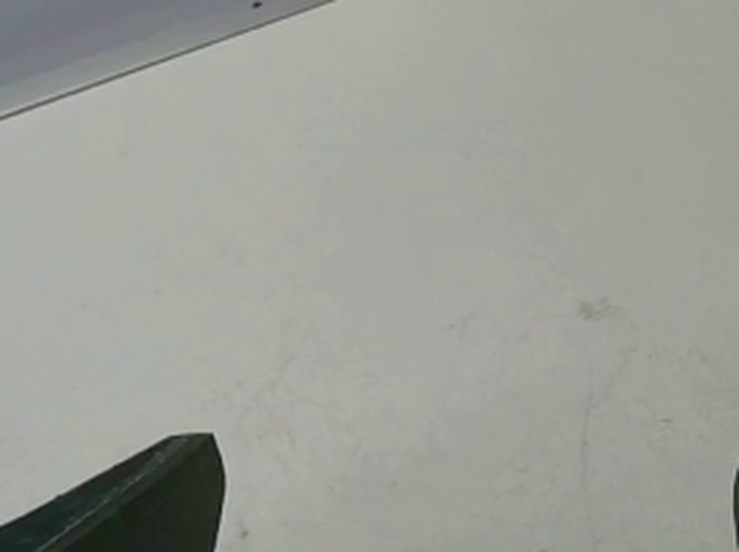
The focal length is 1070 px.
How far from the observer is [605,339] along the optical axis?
1.631ft

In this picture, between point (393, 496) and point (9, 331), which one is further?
point (9, 331)

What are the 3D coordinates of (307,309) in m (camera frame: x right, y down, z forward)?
(-0.029, 0.017, 0.522)

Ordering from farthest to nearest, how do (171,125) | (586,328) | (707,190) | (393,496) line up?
(171,125) > (707,190) > (586,328) > (393,496)

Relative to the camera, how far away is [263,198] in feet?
1.85

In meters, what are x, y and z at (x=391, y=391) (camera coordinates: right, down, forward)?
(0.011, 0.053, 0.493)

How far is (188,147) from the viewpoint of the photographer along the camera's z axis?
1.926ft

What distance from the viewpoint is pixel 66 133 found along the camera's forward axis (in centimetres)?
60.0

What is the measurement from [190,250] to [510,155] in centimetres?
17.1

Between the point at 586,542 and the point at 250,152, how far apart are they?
0.896 ft

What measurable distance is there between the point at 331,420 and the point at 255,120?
18.9 centimetres

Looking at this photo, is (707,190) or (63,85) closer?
(707,190)

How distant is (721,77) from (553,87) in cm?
9.5

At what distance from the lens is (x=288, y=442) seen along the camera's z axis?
0.48m

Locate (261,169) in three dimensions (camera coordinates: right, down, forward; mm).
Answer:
(-55, -55, 574)

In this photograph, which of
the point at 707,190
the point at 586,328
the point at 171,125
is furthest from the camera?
the point at 171,125

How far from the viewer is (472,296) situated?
1.700 feet

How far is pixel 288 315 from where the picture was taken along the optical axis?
20.55 inches

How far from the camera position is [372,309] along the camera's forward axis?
0.52 m

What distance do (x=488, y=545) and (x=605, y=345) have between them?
0.11 meters

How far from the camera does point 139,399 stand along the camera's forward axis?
1.651 feet

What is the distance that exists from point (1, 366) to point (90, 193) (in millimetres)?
105

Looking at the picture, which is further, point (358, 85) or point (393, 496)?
point (358, 85)
